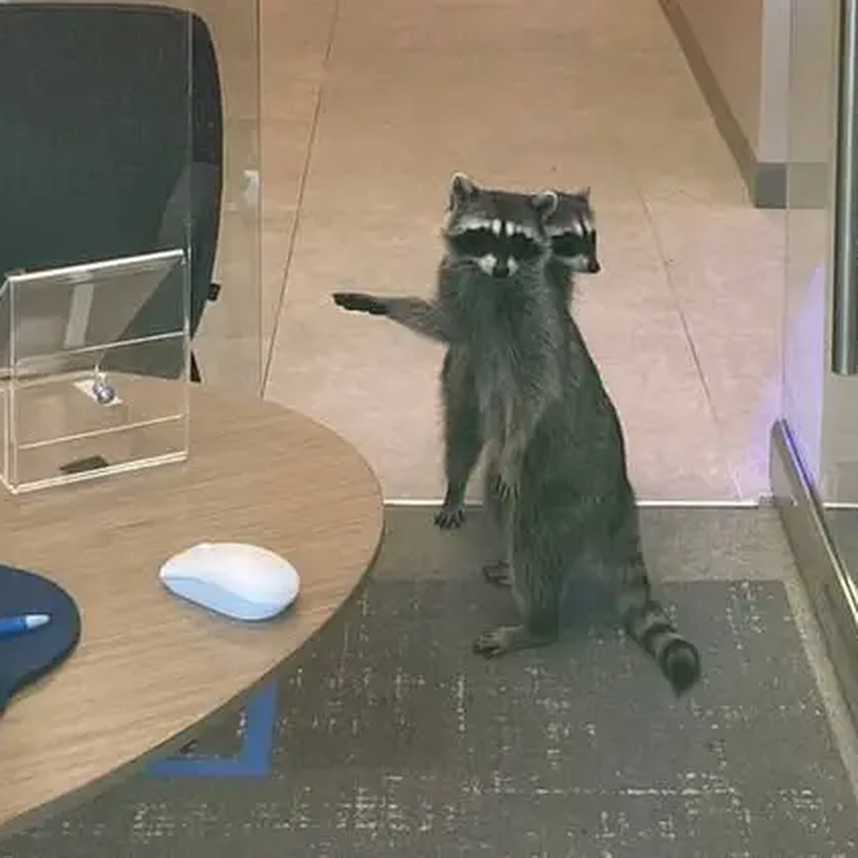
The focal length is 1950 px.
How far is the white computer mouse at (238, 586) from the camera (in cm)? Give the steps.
Edges: (167, 559), (295, 601)
Actual size ≈ 8.8 cm
Apparent size = √((295 - 167)² + (601 - 559)²) = 135 px
Distance = focal length · actual size / apparent size = 1950 · 8.8 / 135 = 127.1 cm
